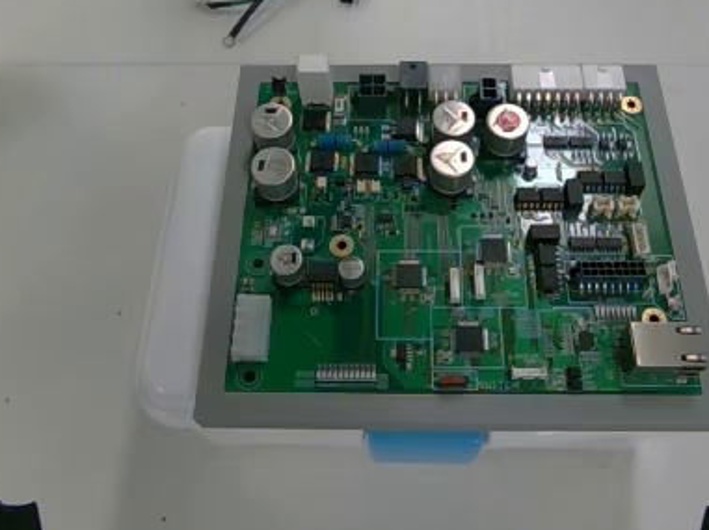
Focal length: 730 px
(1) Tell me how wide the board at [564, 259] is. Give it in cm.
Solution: 17cm
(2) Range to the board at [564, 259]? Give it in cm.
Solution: 29cm
